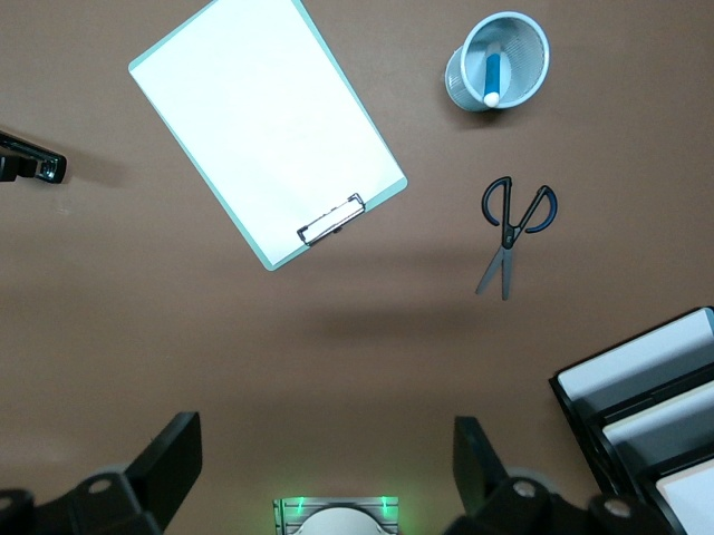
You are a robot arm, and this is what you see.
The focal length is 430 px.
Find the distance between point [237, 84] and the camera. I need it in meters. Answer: About 0.53 meters.
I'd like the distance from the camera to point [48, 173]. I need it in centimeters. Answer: About 54 centimeters.
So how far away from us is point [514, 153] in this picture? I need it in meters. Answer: About 0.55 meters.
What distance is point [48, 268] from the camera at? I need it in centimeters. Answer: About 59 centimeters.
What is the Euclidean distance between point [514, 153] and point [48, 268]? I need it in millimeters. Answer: About 645 millimeters.
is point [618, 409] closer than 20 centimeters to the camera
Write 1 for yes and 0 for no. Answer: 0
